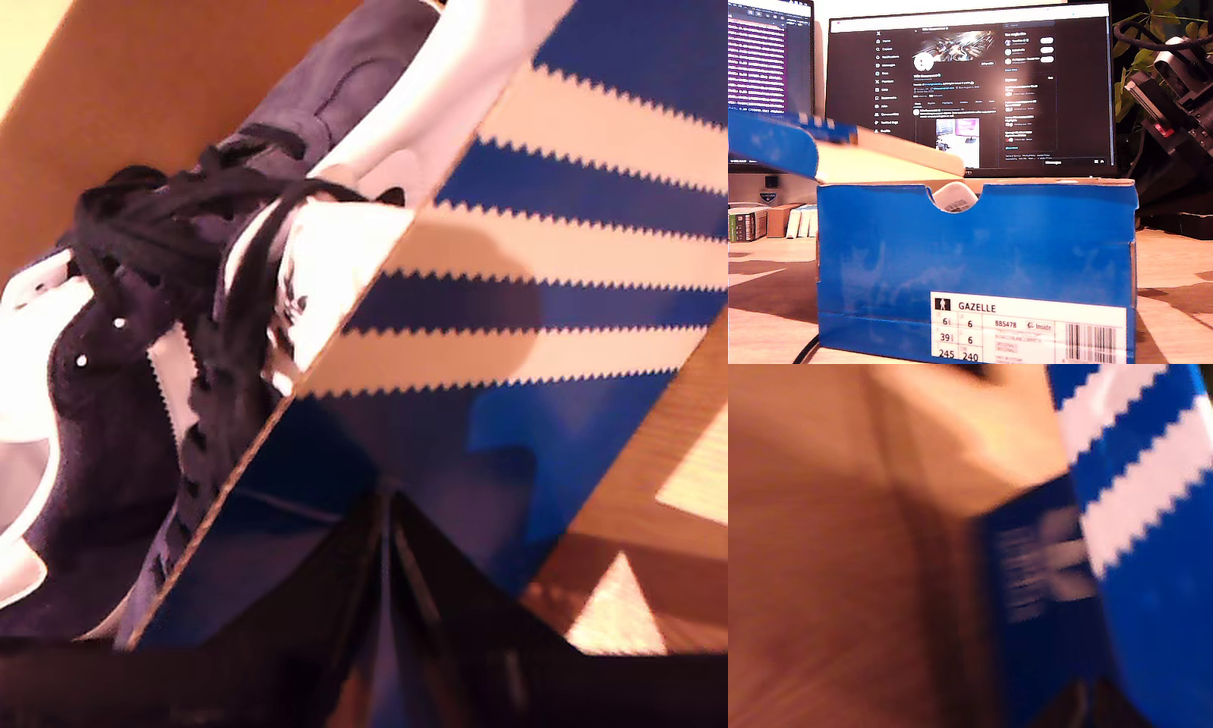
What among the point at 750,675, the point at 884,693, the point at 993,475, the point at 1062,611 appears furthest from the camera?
the point at 993,475

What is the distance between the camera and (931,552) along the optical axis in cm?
36.2

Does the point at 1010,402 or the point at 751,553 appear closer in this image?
the point at 751,553

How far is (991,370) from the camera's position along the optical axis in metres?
0.499

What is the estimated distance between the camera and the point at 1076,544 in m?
0.341

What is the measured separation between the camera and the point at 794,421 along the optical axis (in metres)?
0.321

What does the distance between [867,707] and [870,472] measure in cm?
11.8

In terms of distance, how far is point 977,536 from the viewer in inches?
15.61

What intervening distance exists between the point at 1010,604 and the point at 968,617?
0.023 m

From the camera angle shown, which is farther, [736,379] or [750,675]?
[736,379]

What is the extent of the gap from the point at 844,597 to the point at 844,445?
0.079 m

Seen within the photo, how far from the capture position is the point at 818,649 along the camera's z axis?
282mm

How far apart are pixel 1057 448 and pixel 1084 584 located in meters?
0.232

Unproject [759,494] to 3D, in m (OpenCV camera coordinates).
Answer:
(-0.082, -0.020, 0.289)

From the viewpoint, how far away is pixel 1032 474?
48.8cm

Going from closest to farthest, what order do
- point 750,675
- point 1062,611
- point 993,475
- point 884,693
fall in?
point 750,675 → point 884,693 → point 1062,611 → point 993,475

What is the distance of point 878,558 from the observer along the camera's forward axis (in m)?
0.329

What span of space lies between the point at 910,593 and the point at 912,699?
0.172 feet

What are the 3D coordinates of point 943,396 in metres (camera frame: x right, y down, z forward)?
(-0.016, -0.092, 0.431)

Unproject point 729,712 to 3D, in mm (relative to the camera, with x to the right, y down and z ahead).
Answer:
(-79, 56, 244)

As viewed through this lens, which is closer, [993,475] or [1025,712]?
[1025,712]

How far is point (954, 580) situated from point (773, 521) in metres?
0.108

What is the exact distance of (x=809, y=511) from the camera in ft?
1.008
